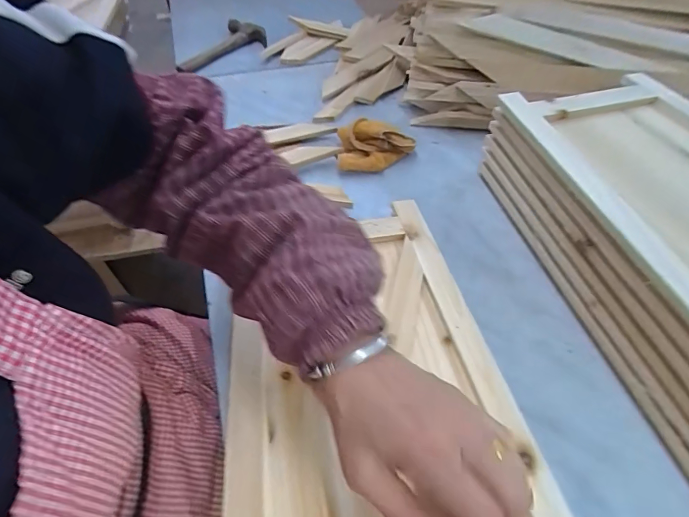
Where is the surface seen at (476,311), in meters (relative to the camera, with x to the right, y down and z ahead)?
(0.138, 0.055, 0.423)

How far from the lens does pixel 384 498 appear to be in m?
0.208

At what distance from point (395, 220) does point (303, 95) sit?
1.064ft

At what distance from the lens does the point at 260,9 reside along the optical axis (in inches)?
33.80

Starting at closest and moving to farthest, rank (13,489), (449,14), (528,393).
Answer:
(13,489) < (528,393) < (449,14)

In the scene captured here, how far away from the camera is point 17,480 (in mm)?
146

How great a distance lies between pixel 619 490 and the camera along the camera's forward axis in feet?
1.038

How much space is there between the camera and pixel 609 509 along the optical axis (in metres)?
0.308

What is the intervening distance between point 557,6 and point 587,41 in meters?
0.067

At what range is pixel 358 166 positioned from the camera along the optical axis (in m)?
0.536

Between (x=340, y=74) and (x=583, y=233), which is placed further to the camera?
(x=340, y=74)

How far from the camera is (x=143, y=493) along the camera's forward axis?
27.2 centimetres

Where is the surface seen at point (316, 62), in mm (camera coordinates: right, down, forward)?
(-51, -359, 740)

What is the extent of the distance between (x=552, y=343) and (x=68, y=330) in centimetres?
39.6

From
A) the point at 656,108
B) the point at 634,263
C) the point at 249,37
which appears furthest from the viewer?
the point at 249,37

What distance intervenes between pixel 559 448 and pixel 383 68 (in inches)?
24.24

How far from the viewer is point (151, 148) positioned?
0.802 ft

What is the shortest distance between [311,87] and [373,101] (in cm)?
10.6

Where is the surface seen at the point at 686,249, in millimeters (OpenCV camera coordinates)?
(320, -9, 377)

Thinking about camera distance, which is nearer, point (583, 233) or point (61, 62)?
point (61, 62)

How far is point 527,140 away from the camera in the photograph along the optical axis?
0.434 metres

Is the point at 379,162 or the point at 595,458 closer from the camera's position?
the point at 595,458

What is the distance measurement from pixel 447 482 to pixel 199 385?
26.0cm
